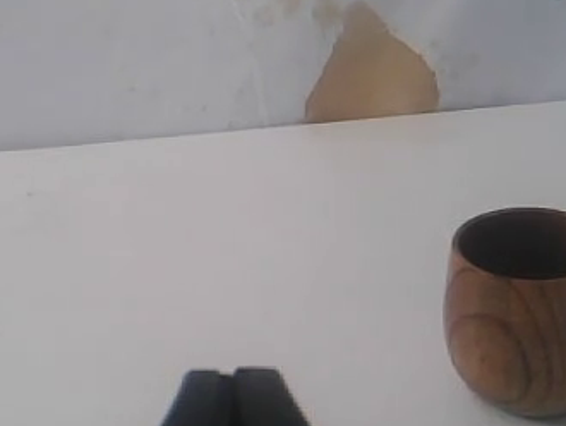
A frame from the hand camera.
How far off is point 429,83 from point 275,133? Report lengths in inches. Answer in JSON.
Answer:
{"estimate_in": 5.2}
How far off is point 138,352 from point 505,23? Report lengths in inches. Answer in JSON.
Answer:
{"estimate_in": 15.3}
How far off is point 141,306 from point 14,299? Report lengths in inches. Answer in JSON.
Answer:
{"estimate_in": 3.3}
What depth does the camera see point 239,215 at? Report lengths in inches. Answer in JSON.
Answer:
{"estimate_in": 23.2}
Where along the depth axis is point 138,352, counting from the camera? Report lengths in inches. Answer in JSON.
Answer:
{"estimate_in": 18.1}
Estimate how far from the lens point 429,83 is. Report lengths in inches. Answer in JSON.
Answer:
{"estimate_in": 27.3}
How far is point 505,23 from me, looking through this camera? Report lengths in inches. Answer in JSON.
Answer:
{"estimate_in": 26.0}
Checking: how far is point 141,306 from my camera right now? Report lengths in inches. Answer in JSON.
Answer:
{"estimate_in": 19.7}
